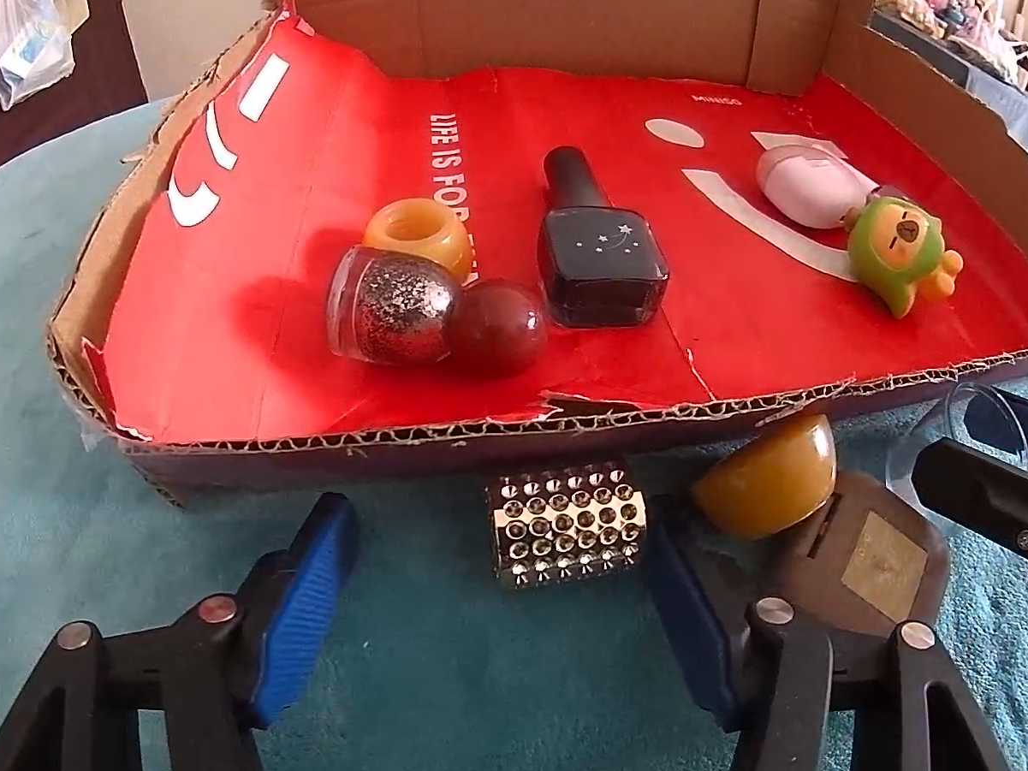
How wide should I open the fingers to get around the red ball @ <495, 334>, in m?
0.025 m
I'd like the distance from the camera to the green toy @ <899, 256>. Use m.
0.147 m
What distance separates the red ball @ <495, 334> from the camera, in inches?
5.1 in
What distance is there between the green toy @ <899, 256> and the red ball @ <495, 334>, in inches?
5.9 in
